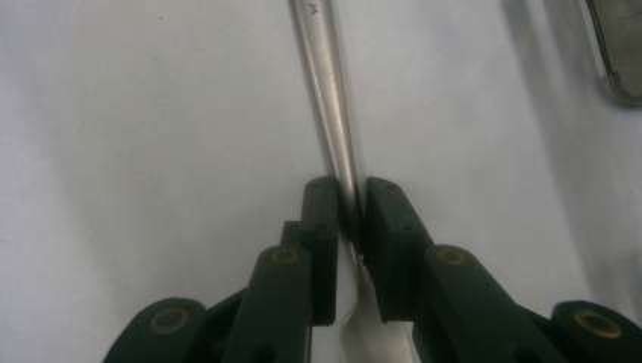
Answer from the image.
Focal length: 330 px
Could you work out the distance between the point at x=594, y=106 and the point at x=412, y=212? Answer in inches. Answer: 3.1 inches
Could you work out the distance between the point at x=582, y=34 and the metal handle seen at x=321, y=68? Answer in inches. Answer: 3.4 inches
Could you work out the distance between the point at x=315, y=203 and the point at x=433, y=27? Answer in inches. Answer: 2.7 inches
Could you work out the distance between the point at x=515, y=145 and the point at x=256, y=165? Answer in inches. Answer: 3.4 inches
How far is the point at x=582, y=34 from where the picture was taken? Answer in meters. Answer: 0.104 meters
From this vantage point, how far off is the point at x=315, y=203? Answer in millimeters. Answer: 83 millimeters
